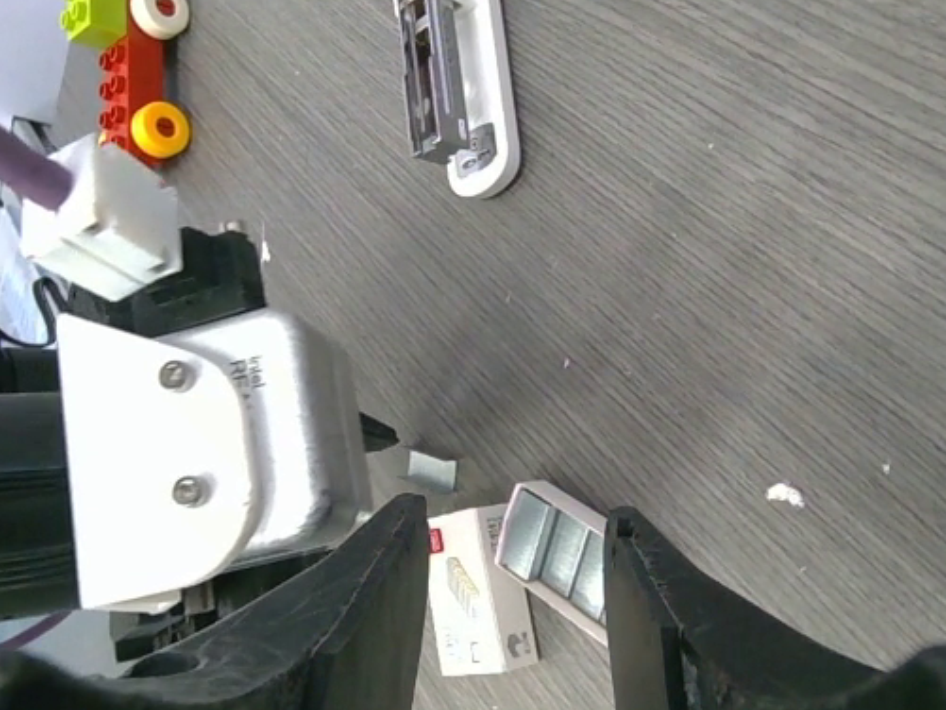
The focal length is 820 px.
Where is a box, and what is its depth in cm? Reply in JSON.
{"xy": [476, 595], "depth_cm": 27.2}
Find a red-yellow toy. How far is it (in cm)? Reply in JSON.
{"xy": [127, 14], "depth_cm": 42.9}
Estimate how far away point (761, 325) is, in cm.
21.6
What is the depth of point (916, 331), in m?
0.19
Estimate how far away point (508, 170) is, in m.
0.27
